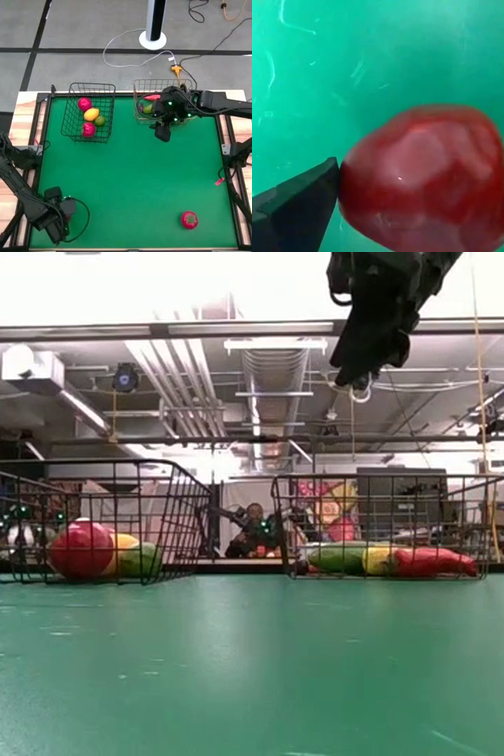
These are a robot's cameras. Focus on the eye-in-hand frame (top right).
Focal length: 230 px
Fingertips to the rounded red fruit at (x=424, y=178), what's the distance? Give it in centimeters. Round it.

about 3 centimeters

